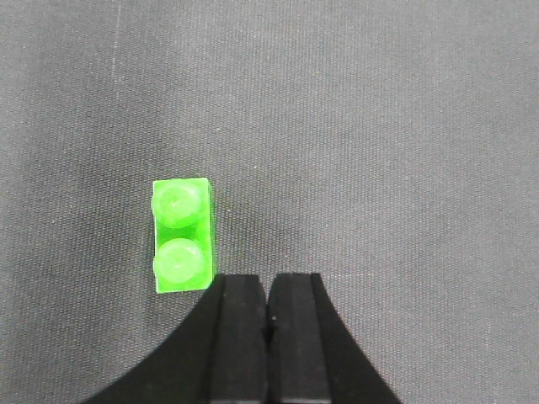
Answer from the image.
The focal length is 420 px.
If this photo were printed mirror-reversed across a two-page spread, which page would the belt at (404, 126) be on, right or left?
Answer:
left
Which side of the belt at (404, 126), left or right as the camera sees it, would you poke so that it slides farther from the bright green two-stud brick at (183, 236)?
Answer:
left
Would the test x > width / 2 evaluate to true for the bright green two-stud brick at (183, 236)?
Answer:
no
